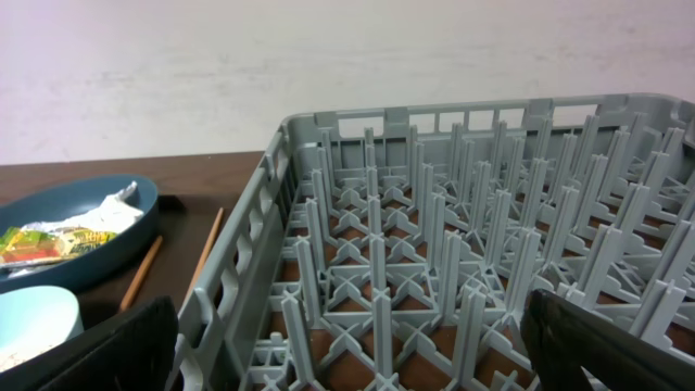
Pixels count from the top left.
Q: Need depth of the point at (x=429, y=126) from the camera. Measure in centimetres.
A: Looks like 47.8 centimetres.
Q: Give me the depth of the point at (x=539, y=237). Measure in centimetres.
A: That's 24.2 centimetres.
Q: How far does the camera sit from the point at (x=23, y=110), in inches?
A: 24.0 inches, roughly.
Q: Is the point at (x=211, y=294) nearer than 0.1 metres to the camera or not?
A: no
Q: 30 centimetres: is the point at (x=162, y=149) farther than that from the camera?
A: yes
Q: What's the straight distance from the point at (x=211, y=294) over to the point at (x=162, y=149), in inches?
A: It comes to 20.0 inches.
